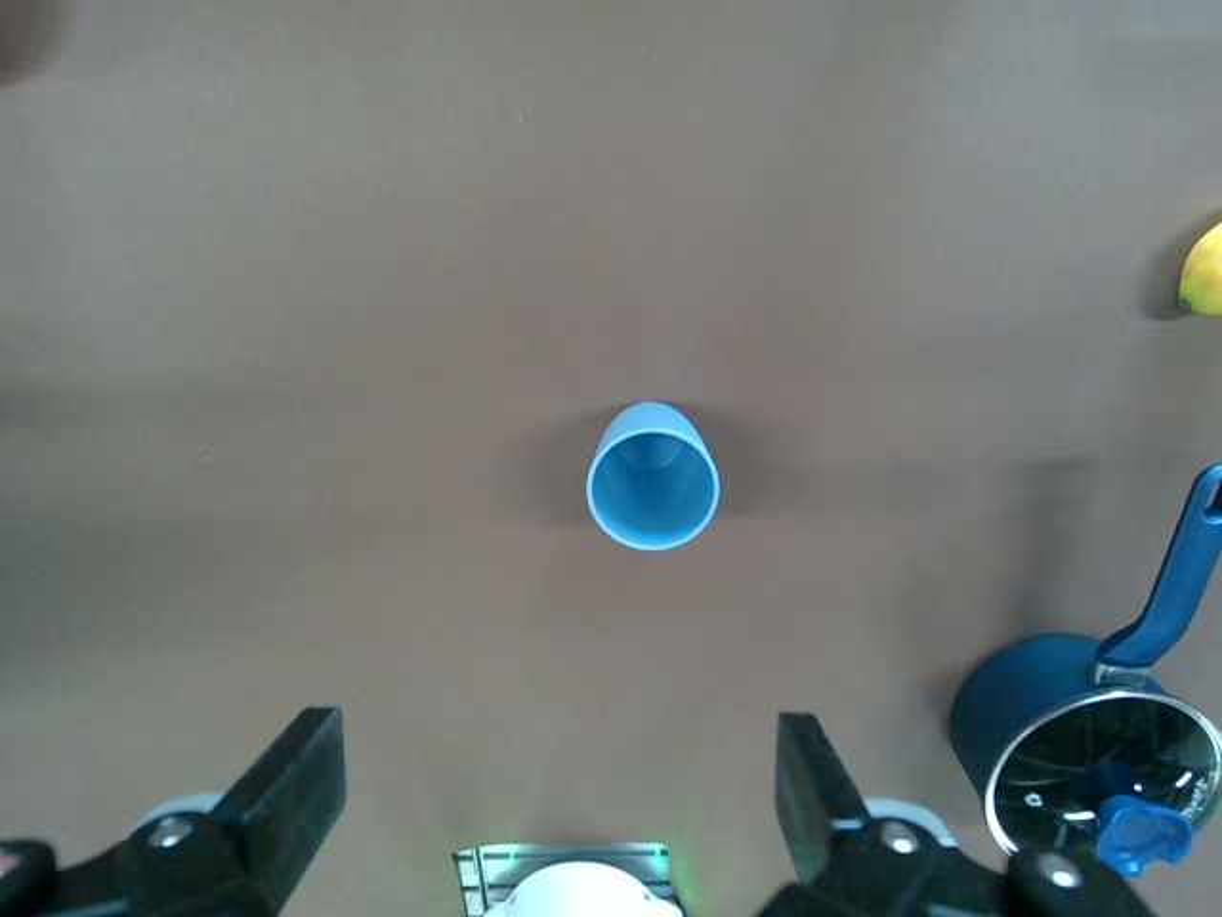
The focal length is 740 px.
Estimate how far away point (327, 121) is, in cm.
46.8
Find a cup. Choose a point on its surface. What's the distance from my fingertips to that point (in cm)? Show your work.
Where the fingertips would meet: at (566, 730), depth ≈ 16.4 cm
Cup: at (652, 482), depth ≈ 52.4 cm
Forward = object depth − fingertip depth = 52.4 − 16.4 = 36.0 cm
Right of the fingertips ≈ 3.7 cm
Down from the fingertips ≈ -4.5 cm
Distance = √(forward² + right² + down²) = √(36.0² + 3.7² + (-4.5)²) = 36.5 cm
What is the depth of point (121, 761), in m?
0.649
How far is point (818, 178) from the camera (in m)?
0.472
